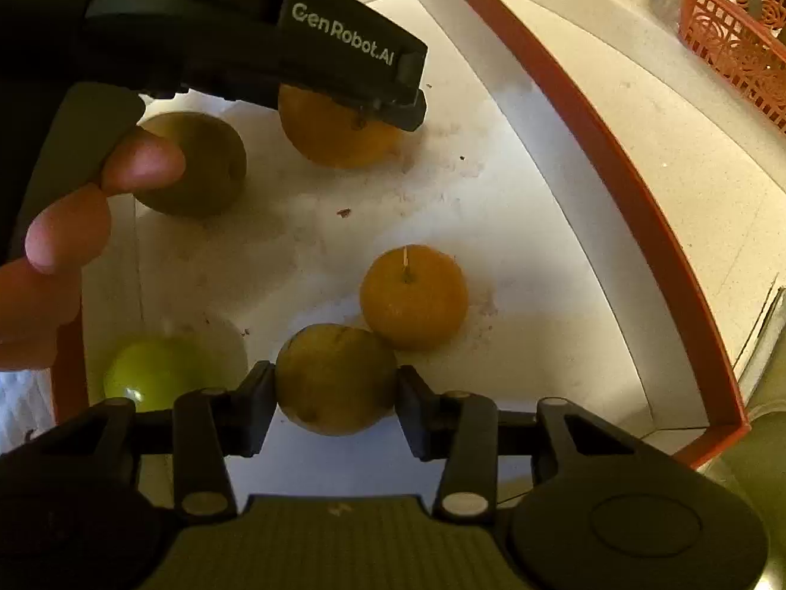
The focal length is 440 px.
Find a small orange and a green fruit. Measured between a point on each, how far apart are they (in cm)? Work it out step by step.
Small orange: at (412, 297), depth ≈ 16.3 cm
Green fruit: at (151, 374), depth ≈ 15.8 cm
Difference in the image plane ≈ 10.5 cm
Depth difference = 16.3 - 15.8 = 0.5 cm
Straight-line distance = √(difference in the image plane² + depth difference²) = √(10.5² + 0.5²) = 10.5 cm
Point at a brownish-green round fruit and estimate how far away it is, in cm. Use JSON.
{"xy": [335, 377], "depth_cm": 11.9}
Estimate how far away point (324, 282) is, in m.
0.20
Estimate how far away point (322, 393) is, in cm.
11.8
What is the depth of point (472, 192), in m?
0.20
